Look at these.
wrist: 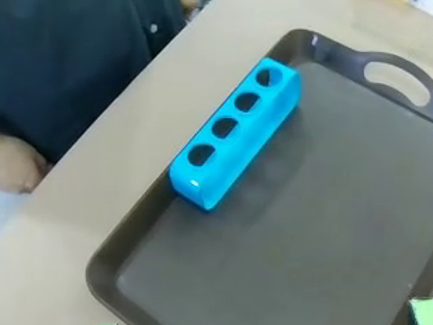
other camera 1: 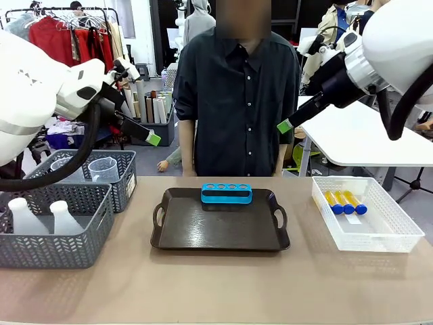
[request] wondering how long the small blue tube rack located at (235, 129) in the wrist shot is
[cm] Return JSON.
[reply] {"estimate_cm": 17.4}
